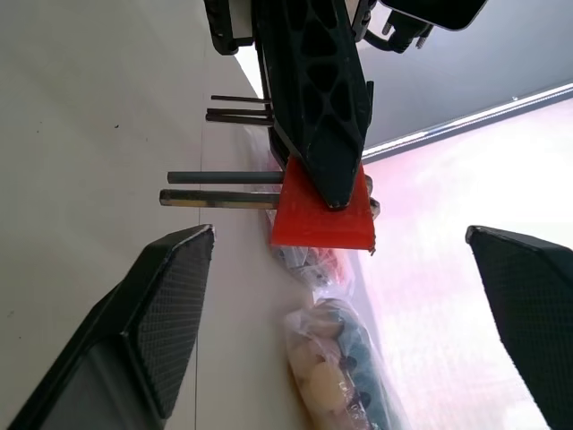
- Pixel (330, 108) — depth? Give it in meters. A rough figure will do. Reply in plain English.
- The z-distance from the camera to pixel (330, 108) is 0.09 meters.
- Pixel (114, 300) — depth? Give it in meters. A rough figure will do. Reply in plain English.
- The z-distance from the camera to pixel (114, 300) is 0.06 meters.
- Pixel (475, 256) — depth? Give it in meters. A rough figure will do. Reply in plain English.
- The z-distance from the camera to pixel (475, 256) is 0.10 meters.
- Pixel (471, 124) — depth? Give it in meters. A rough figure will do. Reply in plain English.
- The z-distance from the camera to pixel (471, 124) is 0.84 meters.
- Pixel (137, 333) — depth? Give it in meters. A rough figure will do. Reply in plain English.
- The z-distance from the camera to pixel (137, 333) is 0.06 meters.
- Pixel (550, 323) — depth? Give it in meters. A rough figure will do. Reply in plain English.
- The z-distance from the camera to pixel (550, 323) is 0.07 meters.
